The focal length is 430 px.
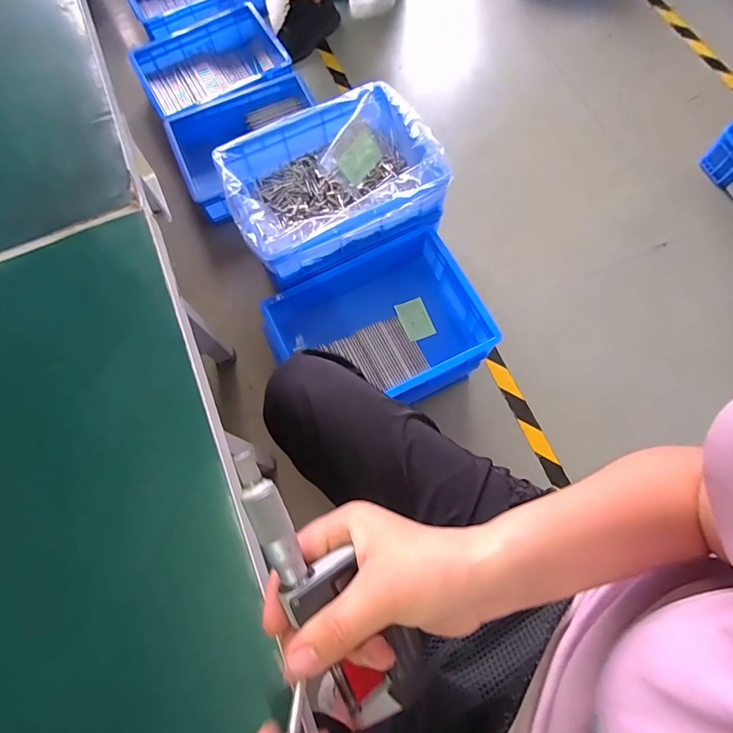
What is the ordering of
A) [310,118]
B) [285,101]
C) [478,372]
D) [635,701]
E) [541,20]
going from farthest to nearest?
[541,20], [285,101], [478,372], [310,118], [635,701]

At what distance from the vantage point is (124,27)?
56.93 inches

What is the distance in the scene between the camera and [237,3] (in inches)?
48.23

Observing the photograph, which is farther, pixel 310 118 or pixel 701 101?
pixel 701 101

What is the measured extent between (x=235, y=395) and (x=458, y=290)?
1.878 ft

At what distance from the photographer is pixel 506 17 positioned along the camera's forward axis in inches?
54.20

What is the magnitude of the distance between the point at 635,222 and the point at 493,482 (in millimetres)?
924

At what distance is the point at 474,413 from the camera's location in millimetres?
997

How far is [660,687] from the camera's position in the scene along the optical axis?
194 mm

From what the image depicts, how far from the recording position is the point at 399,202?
0.81 m

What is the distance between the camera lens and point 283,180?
942 mm

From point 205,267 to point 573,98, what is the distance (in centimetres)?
106.3

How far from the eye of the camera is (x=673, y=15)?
1.25 m

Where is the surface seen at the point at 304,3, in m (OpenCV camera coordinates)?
(-0.171, -1.008, 1.208)

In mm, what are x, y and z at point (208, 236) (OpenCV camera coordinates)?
(-425, -350, 1169)

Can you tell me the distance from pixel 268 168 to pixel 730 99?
4.107ft

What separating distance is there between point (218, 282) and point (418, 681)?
3.710 feet

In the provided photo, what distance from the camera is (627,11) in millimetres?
1256

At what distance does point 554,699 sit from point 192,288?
3.684ft

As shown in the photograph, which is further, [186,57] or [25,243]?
[186,57]

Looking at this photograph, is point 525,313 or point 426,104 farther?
point 426,104

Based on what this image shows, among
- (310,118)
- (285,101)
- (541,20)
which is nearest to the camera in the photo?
(310,118)

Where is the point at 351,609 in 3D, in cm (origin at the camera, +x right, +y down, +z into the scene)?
(-0.7, 11.0, 19.7)
